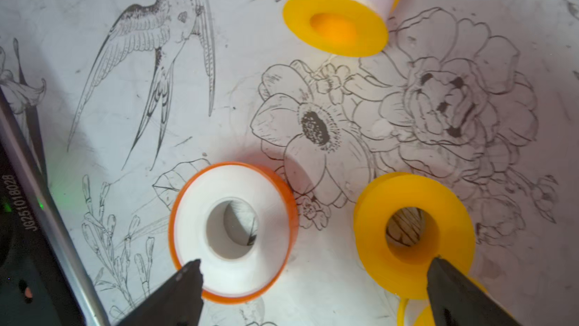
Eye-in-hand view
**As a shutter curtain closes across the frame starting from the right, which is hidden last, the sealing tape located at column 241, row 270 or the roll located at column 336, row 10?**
the sealing tape

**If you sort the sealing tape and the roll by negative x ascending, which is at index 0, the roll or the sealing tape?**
the roll

